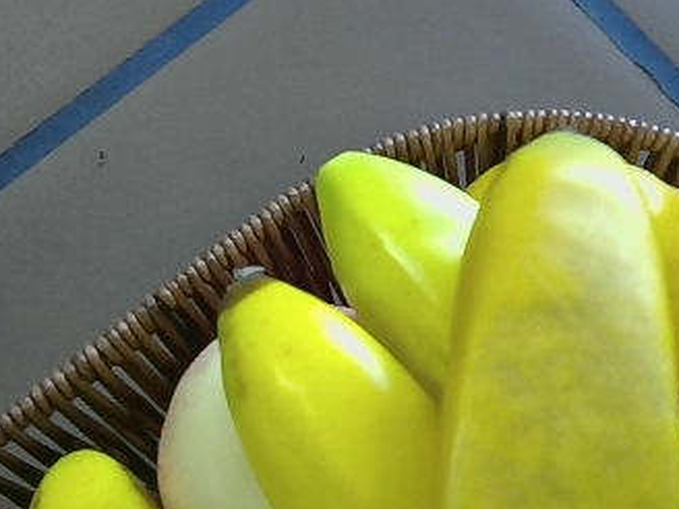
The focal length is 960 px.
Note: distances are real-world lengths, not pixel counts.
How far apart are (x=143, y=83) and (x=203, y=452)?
0.151 metres

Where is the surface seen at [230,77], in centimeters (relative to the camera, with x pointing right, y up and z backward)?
(-3.6, 5.8, -32.2)

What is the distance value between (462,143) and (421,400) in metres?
0.109

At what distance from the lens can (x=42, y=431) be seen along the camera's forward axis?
0.819 ft

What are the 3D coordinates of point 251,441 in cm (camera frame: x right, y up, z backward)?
(-1.7, -3.6, -18.2)

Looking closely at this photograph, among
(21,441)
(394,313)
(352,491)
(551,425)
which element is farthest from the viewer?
(21,441)

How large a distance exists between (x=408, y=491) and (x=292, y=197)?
11.2 cm

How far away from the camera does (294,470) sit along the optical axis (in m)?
0.175

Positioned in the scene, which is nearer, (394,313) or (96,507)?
(394,313)

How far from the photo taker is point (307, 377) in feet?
0.588

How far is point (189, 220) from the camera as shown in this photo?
308 mm

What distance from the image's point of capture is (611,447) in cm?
14.0

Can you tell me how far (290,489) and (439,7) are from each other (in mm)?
202

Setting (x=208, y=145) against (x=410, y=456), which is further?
(x=208, y=145)

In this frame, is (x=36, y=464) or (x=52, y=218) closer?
(x=36, y=464)

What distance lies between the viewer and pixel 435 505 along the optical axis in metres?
0.146

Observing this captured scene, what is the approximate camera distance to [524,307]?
0.153 metres

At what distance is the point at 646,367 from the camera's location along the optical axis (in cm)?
14.8

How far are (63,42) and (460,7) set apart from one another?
0.133 m

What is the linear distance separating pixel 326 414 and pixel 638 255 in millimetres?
62

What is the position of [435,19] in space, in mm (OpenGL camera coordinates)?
(32, 78, -326)

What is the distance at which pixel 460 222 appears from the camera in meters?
0.200

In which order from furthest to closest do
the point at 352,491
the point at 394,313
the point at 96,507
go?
the point at 96,507 → the point at 394,313 → the point at 352,491
